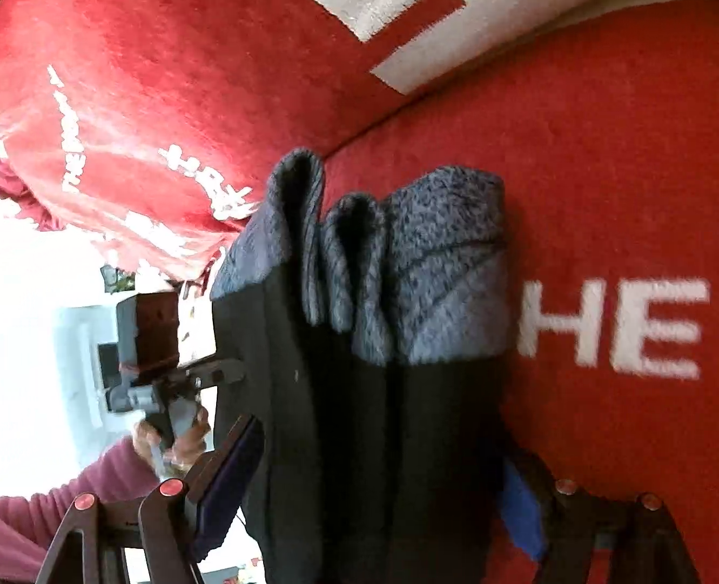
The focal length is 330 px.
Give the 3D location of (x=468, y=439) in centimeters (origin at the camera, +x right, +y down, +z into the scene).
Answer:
(2.9, 3.9, 7.8)

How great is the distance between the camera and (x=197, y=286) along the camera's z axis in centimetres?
102.3

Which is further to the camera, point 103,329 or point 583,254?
point 103,329

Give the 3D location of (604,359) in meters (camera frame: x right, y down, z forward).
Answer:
(0.070, 0.017, 0.074)

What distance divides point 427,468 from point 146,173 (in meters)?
0.48

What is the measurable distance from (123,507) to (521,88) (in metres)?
0.19

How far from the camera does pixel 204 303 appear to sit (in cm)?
91.9

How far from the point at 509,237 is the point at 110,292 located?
3.78 metres

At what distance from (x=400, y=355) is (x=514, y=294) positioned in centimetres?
4.9

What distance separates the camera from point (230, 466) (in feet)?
0.27

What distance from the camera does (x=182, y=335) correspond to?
1214 millimetres

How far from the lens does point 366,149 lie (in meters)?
0.20

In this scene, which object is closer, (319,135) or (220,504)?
(220,504)

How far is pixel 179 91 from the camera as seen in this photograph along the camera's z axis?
164 millimetres

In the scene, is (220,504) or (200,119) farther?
(200,119)

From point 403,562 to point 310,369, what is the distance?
6.8cm

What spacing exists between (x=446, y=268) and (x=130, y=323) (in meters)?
0.29

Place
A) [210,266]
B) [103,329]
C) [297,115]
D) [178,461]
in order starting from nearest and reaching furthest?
[297,115]
[178,461]
[210,266]
[103,329]

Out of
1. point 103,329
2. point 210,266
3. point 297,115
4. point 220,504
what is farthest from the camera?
point 103,329

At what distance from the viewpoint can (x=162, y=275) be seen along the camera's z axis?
119.4cm

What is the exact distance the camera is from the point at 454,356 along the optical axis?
7.7 cm

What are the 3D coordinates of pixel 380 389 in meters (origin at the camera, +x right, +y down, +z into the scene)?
(0.006, 0.026, 0.086)

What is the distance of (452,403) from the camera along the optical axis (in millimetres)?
77
